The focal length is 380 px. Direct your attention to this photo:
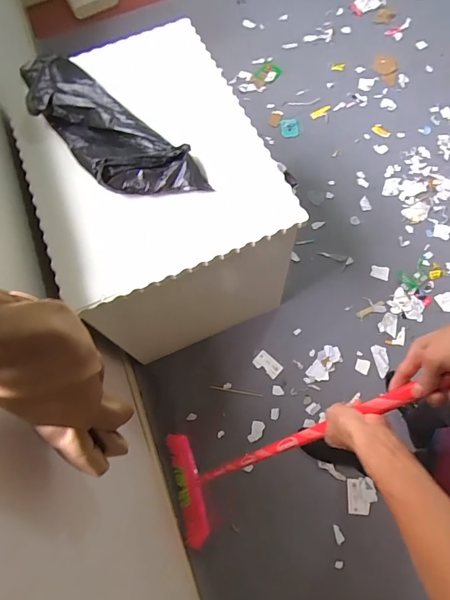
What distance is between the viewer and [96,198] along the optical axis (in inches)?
35.69

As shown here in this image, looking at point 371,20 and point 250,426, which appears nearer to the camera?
point 250,426

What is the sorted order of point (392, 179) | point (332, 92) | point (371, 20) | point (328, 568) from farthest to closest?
point (371, 20) → point (332, 92) → point (392, 179) → point (328, 568)

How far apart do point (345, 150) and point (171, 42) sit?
3.048 feet

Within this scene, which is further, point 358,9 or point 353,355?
point 358,9

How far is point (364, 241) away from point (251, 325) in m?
0.588

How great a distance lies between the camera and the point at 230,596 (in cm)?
110.1

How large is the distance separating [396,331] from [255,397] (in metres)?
0.574

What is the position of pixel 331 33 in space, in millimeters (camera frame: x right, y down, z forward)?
(569, -1426, 2012)

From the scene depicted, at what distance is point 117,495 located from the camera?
110.4cm

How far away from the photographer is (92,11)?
2.254 meters

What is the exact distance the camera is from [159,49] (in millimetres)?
1141

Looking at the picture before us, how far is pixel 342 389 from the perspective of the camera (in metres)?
1.329

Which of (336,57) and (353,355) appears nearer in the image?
(353,355)

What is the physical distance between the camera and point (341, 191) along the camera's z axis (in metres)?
1.643

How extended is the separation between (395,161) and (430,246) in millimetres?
450

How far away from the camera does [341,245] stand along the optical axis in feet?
4.978

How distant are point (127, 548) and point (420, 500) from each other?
3.018ft

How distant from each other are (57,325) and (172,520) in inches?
37.16

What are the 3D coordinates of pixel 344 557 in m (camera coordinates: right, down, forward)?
(0.369, 0.796, 1.165)

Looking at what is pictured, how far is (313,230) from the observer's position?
1.559m

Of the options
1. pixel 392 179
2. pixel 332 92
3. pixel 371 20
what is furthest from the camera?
pixel 371 20

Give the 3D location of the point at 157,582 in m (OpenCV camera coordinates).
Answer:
(-0.180, 0.757, 1.007)
